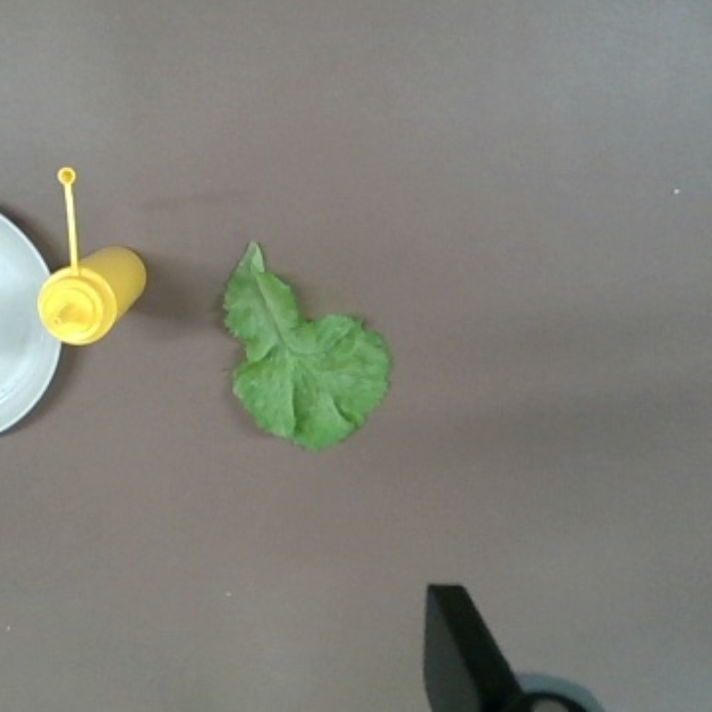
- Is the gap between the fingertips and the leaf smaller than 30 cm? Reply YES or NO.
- NO
